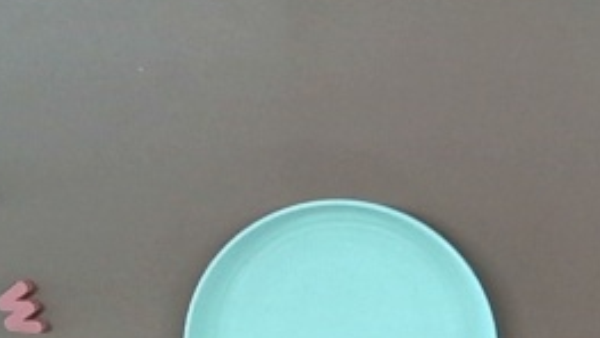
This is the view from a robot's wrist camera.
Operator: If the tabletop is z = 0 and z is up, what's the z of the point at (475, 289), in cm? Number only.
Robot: 2.5
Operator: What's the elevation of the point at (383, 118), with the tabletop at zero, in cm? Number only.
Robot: 0.0
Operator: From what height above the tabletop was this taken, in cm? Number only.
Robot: 56.2
